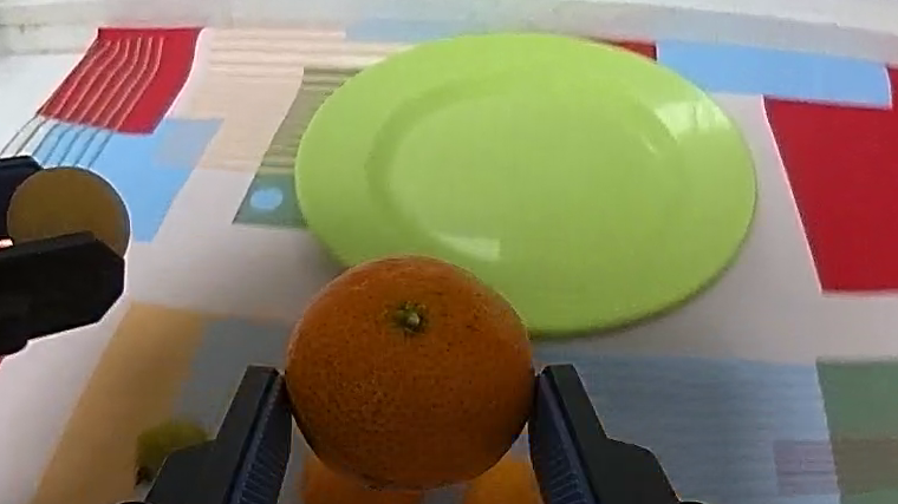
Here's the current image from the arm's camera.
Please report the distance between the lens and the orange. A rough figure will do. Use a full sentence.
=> From the viewpoint of this photo, the orange is 4in away.
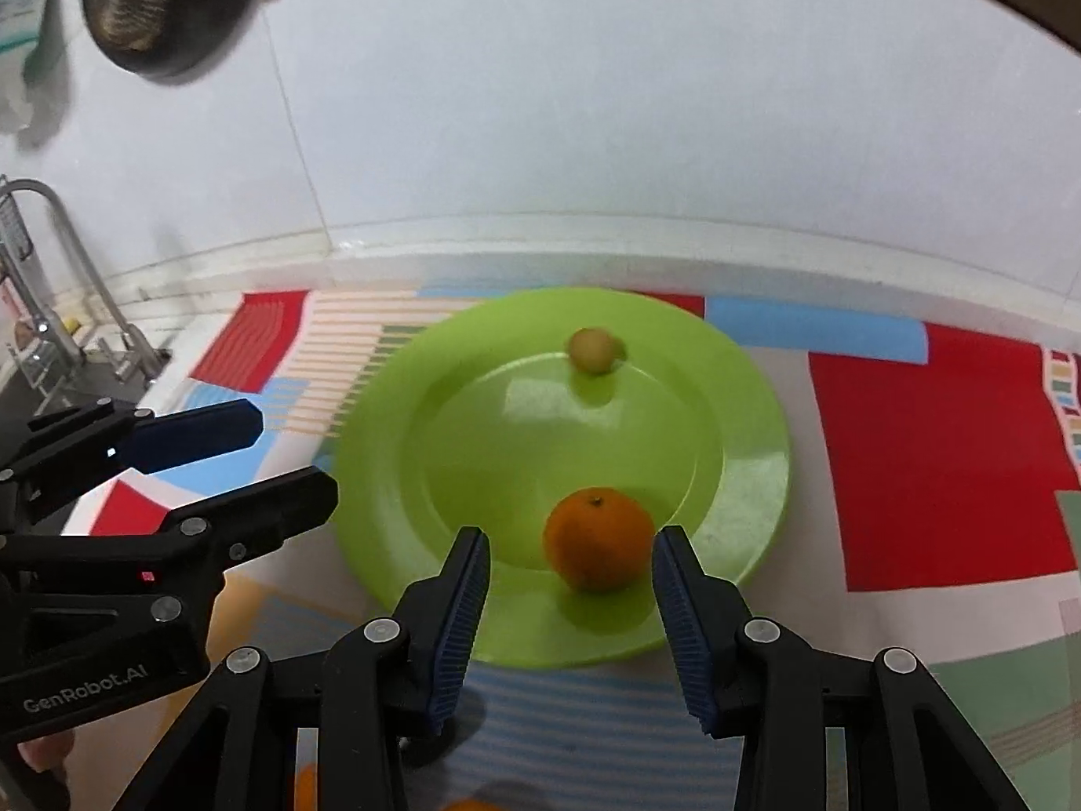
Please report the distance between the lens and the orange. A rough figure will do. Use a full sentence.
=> From the viewpoint of this photo, the orange is 6in away.
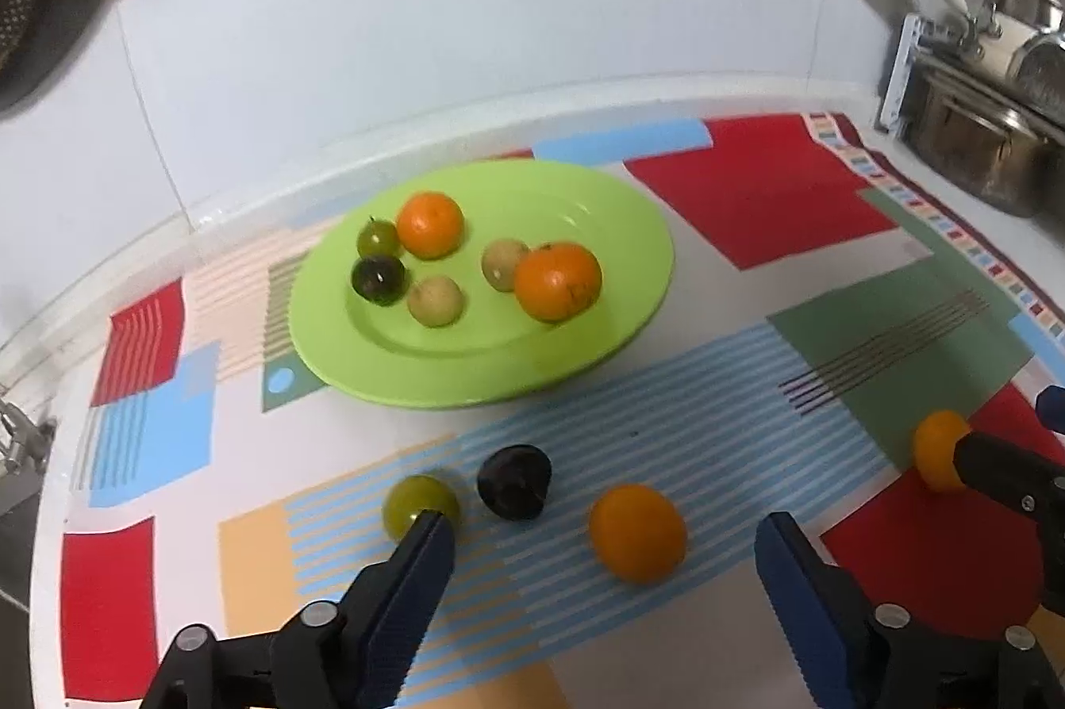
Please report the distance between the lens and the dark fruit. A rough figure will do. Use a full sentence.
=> From the viewpoint of this photo, the dark fruit is 7in away.
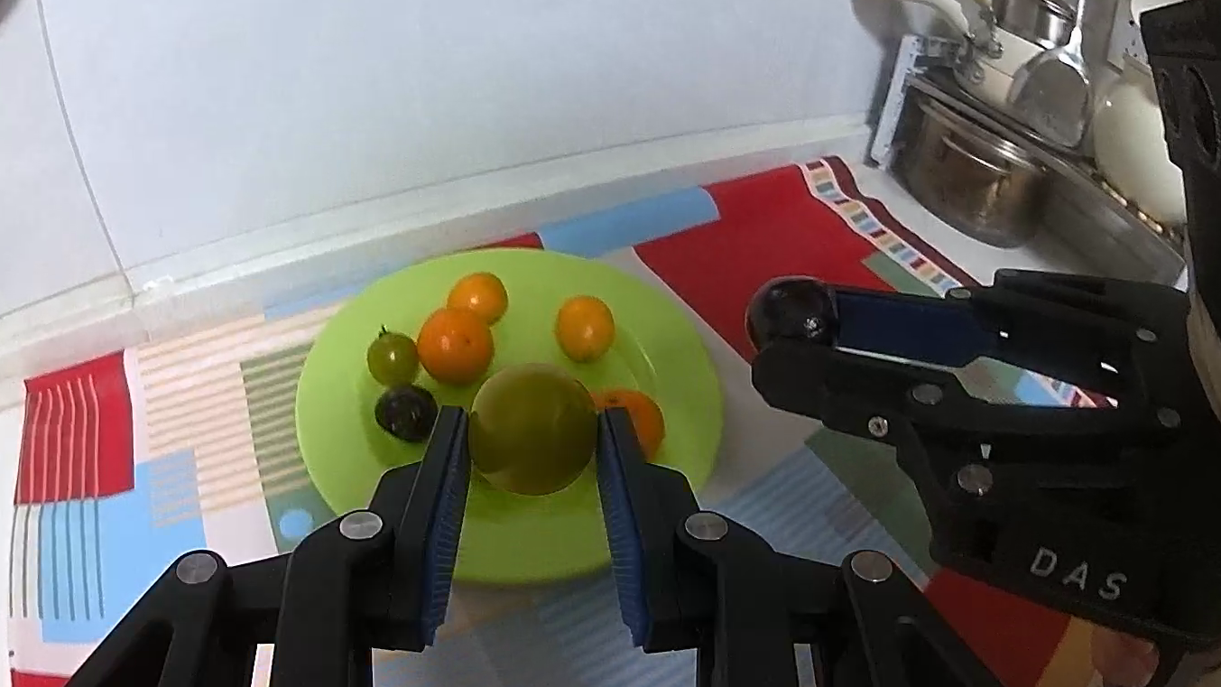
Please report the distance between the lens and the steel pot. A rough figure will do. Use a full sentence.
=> From the viewpoint of this photo, the steel pot is 17in away.
